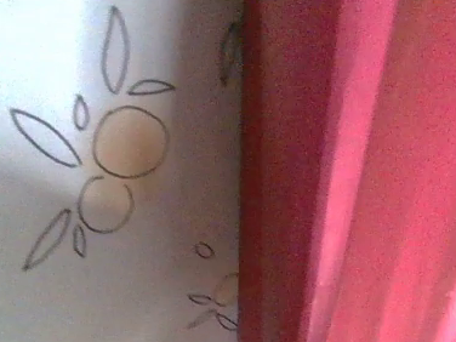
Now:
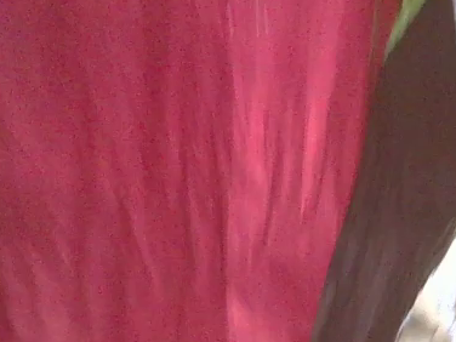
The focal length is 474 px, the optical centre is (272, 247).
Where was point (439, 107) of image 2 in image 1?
out of view
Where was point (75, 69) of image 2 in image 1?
out of view
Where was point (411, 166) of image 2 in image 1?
out of view
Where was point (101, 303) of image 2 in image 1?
out of view
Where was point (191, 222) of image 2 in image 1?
out of view
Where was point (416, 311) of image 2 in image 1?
out of view
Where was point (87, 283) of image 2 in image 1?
out of view
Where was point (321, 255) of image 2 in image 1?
out of view
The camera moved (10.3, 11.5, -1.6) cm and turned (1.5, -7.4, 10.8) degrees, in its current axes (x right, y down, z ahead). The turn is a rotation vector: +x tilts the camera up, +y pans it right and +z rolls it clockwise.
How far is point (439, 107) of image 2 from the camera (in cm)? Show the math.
In image 1: out of view, so can't triangulate
Depth by eye ≈ 36.0 cm
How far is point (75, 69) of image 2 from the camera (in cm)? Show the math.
In image 1: out of view, so can't triangulate
Depth by eye ≈ 16.6 cm
